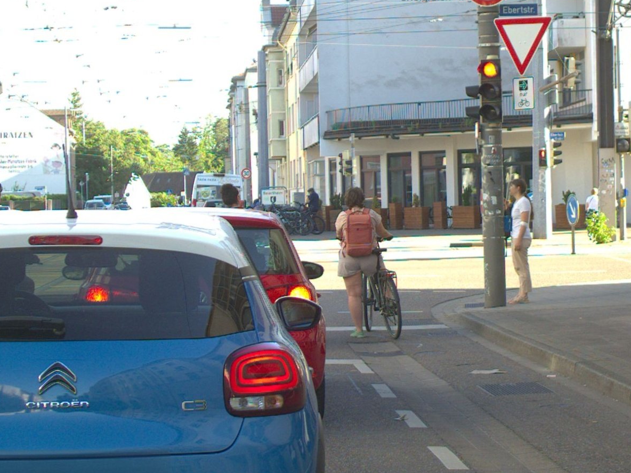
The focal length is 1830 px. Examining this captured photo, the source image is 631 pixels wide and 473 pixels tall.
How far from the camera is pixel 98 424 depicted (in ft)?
18.4

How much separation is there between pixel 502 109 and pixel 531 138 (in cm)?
599

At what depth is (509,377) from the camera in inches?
618

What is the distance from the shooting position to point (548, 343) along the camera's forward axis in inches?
686

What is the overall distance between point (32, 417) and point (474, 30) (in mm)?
69390

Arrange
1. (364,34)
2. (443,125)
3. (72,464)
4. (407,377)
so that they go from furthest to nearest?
(364,34) > (443,125) > (407,377) > (72,464)

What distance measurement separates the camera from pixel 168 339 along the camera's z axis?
18.7 feet

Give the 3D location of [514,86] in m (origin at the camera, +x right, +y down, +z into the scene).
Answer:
(8.08, -6.06, 74.24)

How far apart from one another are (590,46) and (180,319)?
203 feet

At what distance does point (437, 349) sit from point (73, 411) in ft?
44.5

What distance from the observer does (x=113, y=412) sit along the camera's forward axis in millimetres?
5593

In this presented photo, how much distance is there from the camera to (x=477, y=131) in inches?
2623

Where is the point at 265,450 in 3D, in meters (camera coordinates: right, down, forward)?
(-0.16, 0.66, 5.70)

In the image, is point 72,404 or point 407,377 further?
point 407,377

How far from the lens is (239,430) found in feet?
18.6

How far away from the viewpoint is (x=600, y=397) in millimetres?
13937

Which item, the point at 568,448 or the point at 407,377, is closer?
the point at 568,448

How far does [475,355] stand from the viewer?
17948 mm

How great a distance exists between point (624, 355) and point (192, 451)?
10.6m

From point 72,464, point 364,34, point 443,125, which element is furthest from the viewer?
point 364,34

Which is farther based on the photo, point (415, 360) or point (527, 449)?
point (415, 360)

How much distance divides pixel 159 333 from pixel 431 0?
6906 cm

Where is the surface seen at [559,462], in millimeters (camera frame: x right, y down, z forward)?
(1430, 1316, 10708)
